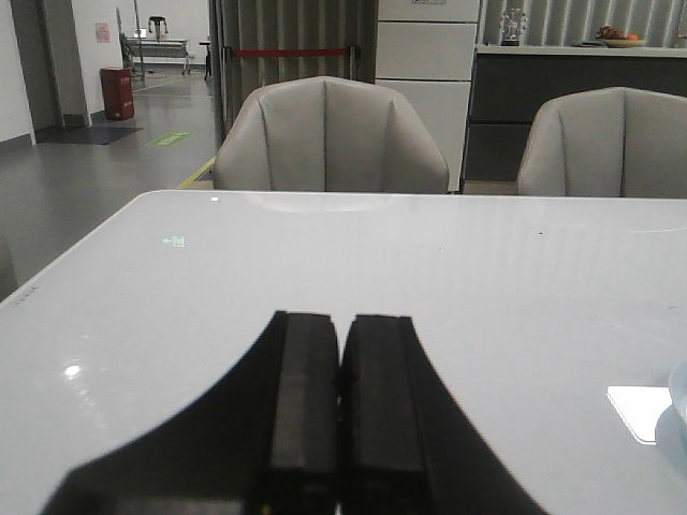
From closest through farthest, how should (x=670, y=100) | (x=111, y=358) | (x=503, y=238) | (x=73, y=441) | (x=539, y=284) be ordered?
(x=73, y=441) < (x=111, y=358) < (x=539, y=284) < (x=503, y=238) < (x=670, y=100)

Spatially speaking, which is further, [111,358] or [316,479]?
[111,358]

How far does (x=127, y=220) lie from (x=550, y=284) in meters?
0.588

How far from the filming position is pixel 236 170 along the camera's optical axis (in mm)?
1066

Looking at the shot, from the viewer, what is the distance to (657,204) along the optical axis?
89.6 centimetres

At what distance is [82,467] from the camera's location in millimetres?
66

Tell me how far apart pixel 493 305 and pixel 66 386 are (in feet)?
1.305

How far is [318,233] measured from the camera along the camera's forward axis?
0.745m

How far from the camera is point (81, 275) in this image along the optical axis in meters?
0.604

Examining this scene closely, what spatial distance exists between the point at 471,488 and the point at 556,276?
599mm

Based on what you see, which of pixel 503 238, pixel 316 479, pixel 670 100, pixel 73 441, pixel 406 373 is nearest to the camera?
pixel 316 479

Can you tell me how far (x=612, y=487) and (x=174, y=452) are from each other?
13.59 inches

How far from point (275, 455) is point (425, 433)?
2.2 cm

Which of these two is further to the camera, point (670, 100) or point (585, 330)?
point (670, 100)

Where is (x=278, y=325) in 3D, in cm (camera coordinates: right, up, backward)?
(-1.3, -1.8, -10.6)

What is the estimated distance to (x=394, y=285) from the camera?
58.9 cm

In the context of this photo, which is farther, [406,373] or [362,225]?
[362,225]

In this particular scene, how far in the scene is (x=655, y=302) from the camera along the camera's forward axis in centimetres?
56.2

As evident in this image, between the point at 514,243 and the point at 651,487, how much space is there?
42.0 centimetres

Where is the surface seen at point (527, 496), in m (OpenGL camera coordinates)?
(0.023, -0.034, -0.068)

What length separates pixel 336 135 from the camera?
1165 mm

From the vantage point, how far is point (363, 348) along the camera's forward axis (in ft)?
0.322

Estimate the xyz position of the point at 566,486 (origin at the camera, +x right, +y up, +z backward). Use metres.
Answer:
(0.137, -0.156, -0.328)
